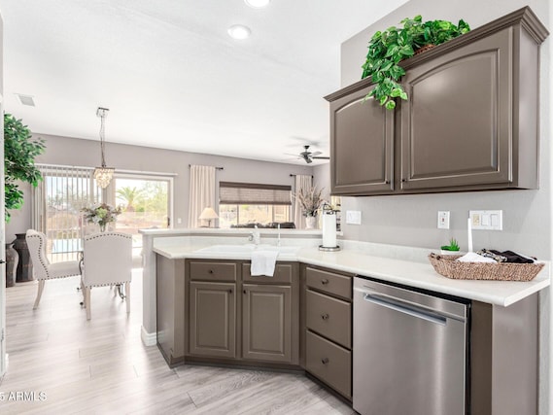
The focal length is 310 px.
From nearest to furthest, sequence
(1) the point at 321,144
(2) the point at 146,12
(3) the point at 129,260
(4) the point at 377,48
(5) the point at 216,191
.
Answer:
(4) the point at 377,48, (2) the point at 146,12, (3) the point at 129,260, (1) the point at 321,144, (5) the point at 216,191

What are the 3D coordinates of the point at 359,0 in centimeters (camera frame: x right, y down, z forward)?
(57, -143, 215)

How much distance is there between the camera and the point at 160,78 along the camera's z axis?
337 centimetres

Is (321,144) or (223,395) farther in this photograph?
(321,144)

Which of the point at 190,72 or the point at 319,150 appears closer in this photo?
the point at 190,72

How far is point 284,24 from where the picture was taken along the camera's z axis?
2.41 m

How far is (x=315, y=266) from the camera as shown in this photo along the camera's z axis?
2.18 meters

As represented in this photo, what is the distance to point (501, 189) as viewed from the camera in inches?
60.2

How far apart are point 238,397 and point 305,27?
2727 mm

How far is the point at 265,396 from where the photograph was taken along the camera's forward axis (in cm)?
212

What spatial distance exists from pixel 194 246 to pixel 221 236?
0.27 meters

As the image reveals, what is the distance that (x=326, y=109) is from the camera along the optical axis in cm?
439

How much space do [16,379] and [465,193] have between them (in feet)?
11.1

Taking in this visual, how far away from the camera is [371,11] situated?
227 centimetres

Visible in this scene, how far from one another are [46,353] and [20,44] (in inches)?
104

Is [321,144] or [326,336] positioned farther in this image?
[321,144]

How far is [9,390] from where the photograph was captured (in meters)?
2.25

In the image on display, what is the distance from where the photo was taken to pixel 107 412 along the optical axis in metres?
1.98

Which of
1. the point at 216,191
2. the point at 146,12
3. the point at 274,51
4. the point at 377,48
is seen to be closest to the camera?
the point at 377,48

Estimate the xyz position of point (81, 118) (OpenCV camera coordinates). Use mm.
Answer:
(-2913, -1337, 4826)

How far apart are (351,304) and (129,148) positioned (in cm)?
620

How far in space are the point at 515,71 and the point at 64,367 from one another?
355cm

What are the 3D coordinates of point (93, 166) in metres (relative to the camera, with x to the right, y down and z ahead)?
(-3.57, -0.80, 6.31)
